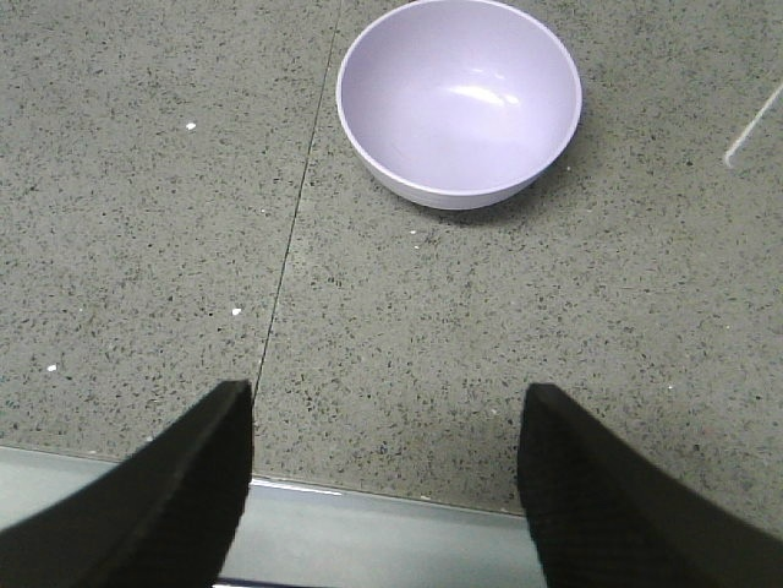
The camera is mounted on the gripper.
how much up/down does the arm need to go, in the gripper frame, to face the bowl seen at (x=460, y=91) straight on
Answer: Up: 4cm
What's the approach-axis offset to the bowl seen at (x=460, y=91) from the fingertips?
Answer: 29cm
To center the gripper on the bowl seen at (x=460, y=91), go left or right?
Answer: Right
